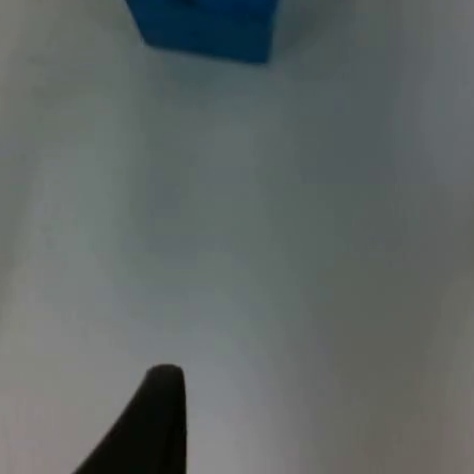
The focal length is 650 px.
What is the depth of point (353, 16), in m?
0.27
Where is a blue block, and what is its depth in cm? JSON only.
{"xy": [205, 6], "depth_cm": 22.5}
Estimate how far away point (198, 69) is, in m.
0.27
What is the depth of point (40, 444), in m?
0.26
